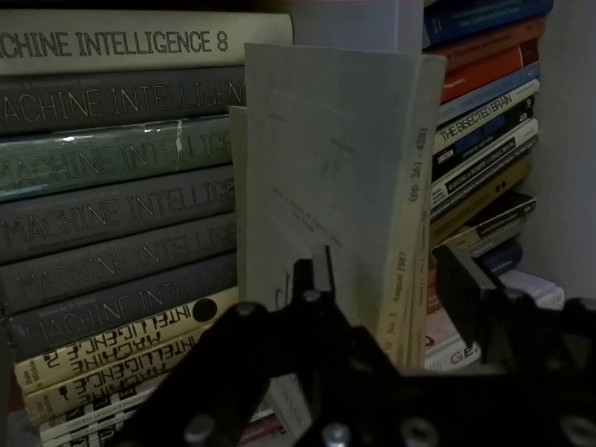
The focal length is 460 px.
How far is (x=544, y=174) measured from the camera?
619 mm

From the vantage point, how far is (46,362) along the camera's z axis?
0.360m

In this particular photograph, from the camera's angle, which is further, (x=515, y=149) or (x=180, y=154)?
(x=515, y=149)

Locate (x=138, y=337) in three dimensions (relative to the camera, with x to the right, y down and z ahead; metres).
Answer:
(-0.136, 0.098, 0.393)

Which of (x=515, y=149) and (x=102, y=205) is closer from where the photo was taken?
(x=102, y=205)

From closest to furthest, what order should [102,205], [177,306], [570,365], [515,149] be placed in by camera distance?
[570,365], [102,205], [177,306], [515,149]

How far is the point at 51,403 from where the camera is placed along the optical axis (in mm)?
368

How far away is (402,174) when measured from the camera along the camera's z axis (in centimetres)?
14.9

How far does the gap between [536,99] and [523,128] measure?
47mm

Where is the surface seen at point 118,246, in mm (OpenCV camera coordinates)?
(-142, 18, 364)

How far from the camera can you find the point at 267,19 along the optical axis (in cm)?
38.5

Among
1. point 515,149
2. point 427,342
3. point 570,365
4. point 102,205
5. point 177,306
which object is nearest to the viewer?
point 570,365

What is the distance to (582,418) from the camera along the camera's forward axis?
7.5 cm

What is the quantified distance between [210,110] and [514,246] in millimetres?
496

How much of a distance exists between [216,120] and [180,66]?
0.049 m

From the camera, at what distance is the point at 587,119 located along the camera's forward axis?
0.560 m

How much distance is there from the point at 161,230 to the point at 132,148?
2.76 inches

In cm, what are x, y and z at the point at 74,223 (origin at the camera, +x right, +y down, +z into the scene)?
(-16.6, 0.0, 34.3)

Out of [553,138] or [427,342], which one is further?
[553,138]

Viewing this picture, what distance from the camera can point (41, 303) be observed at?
34.8cm

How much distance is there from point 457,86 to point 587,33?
0.178 meters

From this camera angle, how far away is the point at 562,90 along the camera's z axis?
57.8cm

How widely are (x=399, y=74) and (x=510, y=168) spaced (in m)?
0.525
